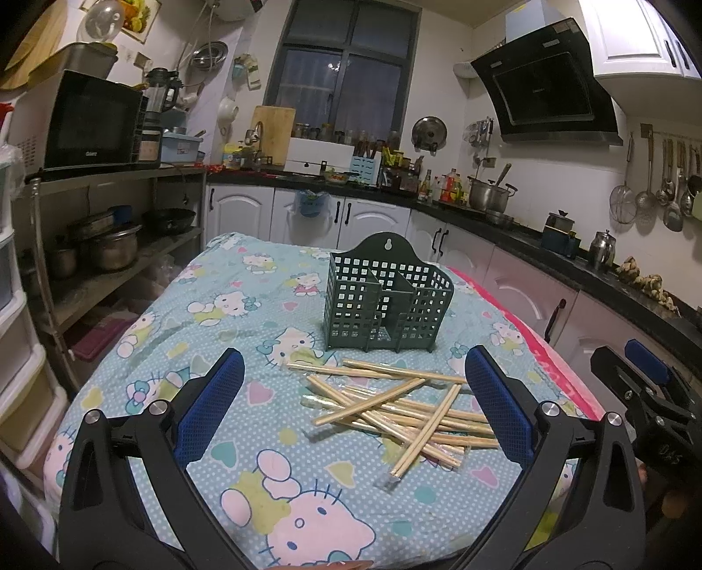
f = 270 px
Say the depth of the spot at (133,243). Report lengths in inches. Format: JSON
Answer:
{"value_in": 29.3}
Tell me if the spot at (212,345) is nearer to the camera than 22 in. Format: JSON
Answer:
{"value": true}
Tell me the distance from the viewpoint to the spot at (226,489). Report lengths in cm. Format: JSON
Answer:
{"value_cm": 15.3}
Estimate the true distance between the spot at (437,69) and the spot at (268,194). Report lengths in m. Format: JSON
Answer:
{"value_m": 1.812}
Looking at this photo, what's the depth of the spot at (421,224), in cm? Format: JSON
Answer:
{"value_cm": 145.3}
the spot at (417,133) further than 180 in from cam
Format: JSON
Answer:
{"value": false}
